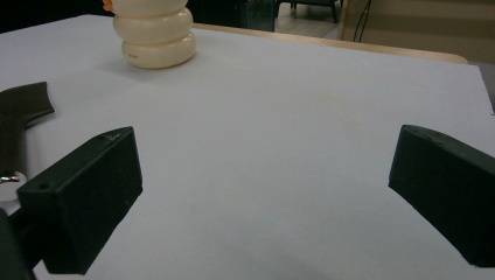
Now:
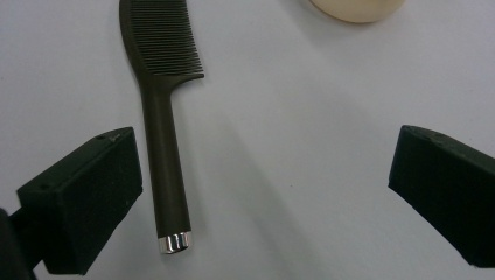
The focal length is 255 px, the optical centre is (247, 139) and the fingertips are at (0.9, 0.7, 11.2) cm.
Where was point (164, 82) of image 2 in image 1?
[17, 120]
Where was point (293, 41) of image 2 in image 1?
[127, 84]
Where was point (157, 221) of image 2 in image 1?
out of view
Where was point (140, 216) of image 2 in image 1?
out of view
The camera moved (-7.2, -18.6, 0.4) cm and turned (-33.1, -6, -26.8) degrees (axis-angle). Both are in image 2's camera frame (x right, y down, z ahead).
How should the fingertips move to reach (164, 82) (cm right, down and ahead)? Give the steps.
Same point in image 1: (17, 120)
Lens distortion: small
Without the rotation = (17, 120) rotated by (33.1, 6, 26.8) degrees = (64, -183)
Disparity in y = -183 - 82 = -265 px
Pixels from centre = -183 - 139 = -322 px
Depth = (focal length × move down - pixels from centre × move ahead) / disparity = (255 × (-18.6) - (-322) × 0.4) / (-265) = (-4743 - (-128.8)) / (-265) = -4614.2 / (-265) = 17.4 cm
Right of the camera = (x - centre x) × depth / focal length = (164 - 247) × 17.4 / 255 = -5.7 cm
Down from the camera = (y - centre y) × depth / focal length = (82 - 139) × 17.4 / 255 = -3.9 cm
Offset = (right, down, depth) - fingertips = (-5.7, -3.9, 17.4) - (0.9, 0.7, 11.2) = (-6.6, -4.6, 6.2) cm
If I closed now, would that point be between the fingertips? no
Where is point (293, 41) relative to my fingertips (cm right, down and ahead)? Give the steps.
Same point in image 1: (127, 84)
Lens distortion: small
Without the rotation = (127, 84) rotated by (33.1, 6, 26.8) degrees = (207, -179)
Disparity in y = -179 - 41 = -220 px
Pixels from centre = -179 - 139 = -318 px
Depth = (focal length × move down - pixels from centre × move ahead) / disparity = (255 × (-18.6) - (-318) × 0.4) / (-220) = (-4743 - (-127.2)) / (-220) = -4615.8 / (-220) = 21.0 cm
Right of the camera ≈ 3.9 cm
Down from the camera ≈ -8.2 cm
Offset = (right, down, depth) - fingertips = (3.9, -8.2, 21.0) - (0.9, 0.7, 11.2) = (3.0, -8.9, 9.8) cm
If I closed now, would that point be between the fingertips? no
